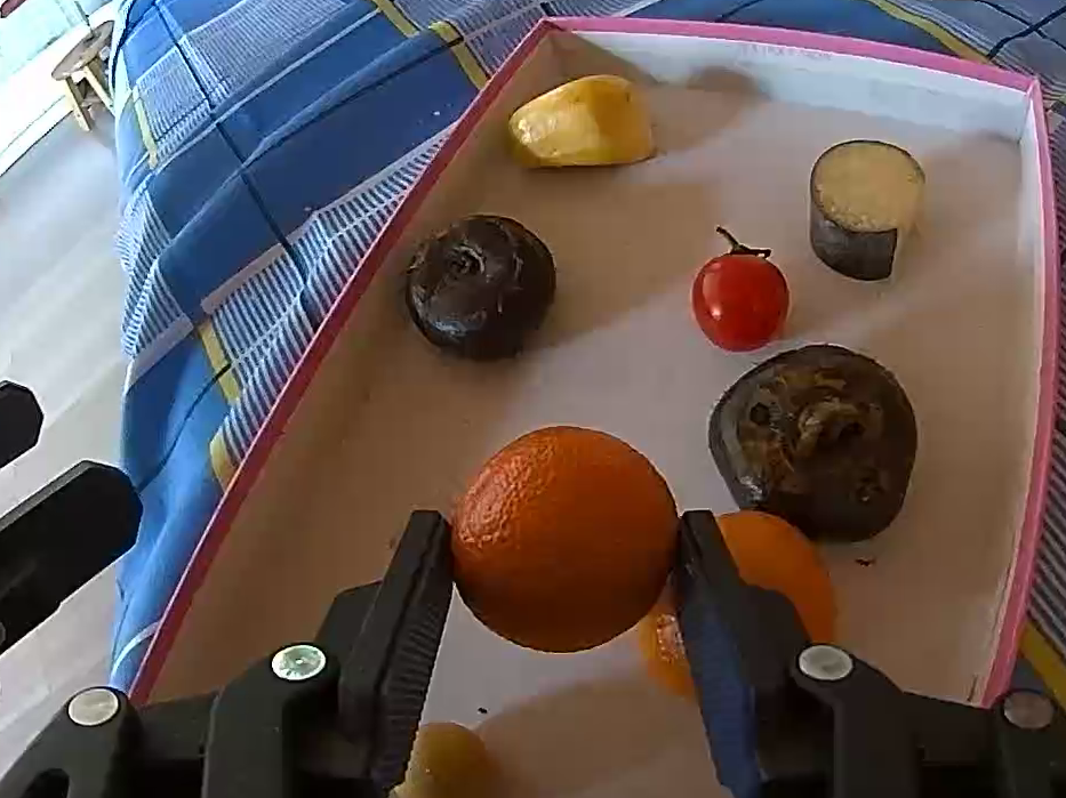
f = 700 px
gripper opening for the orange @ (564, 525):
0.036 metres
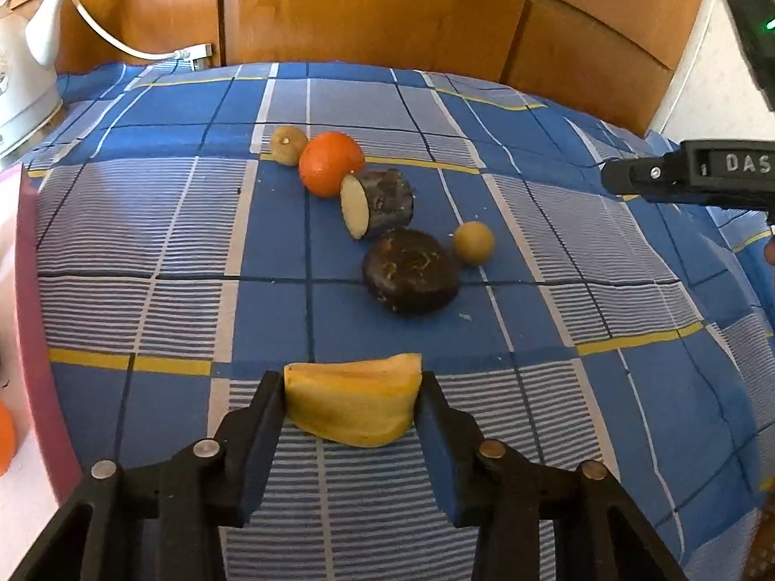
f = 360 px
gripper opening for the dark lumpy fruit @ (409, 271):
0.041 metres
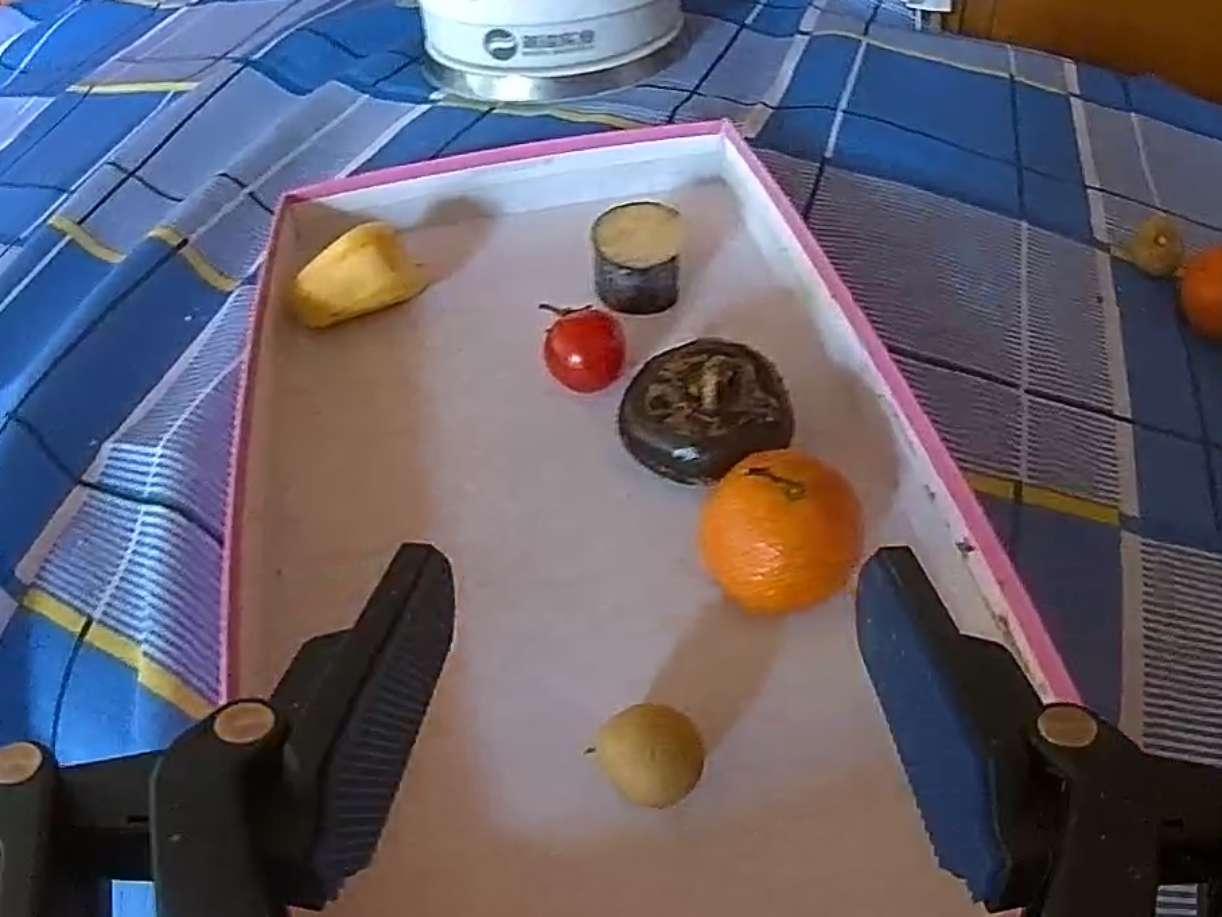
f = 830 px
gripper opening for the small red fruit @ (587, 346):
0.025 metres
